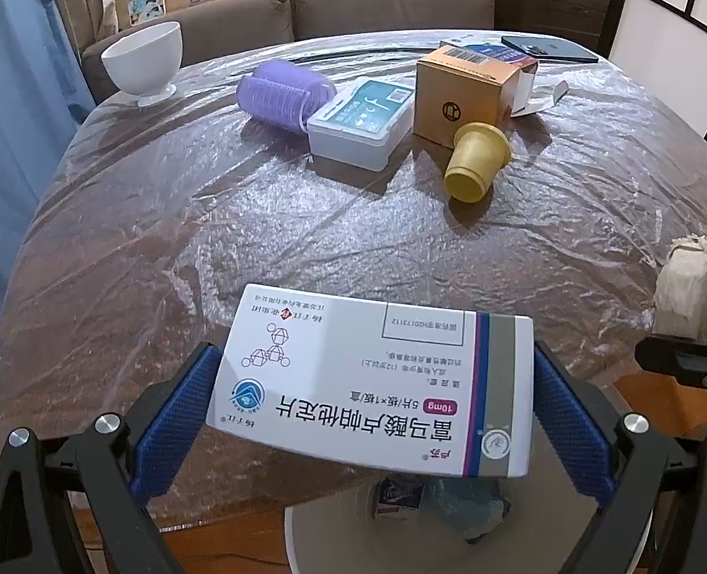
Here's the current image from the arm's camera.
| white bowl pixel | x=143, y=57 |
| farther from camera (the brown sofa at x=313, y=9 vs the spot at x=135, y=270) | the brown sofa at x=313, y=9 |
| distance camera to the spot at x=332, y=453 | 8.4 cm |
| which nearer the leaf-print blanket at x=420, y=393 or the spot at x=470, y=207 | not in frame |
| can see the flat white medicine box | yes |
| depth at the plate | no plate in view |
